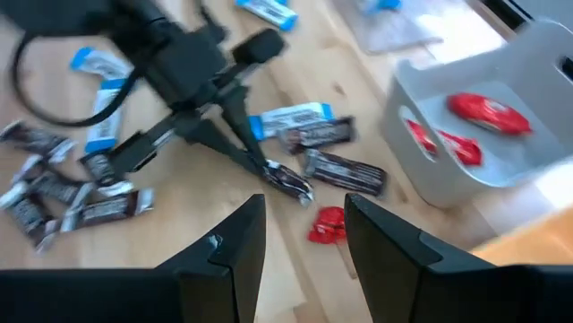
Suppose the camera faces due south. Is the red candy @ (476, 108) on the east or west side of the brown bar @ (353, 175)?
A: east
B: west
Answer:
B
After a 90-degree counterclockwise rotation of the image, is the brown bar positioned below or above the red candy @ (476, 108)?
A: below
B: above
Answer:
A
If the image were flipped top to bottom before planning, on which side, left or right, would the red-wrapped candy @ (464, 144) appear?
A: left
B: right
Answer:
B
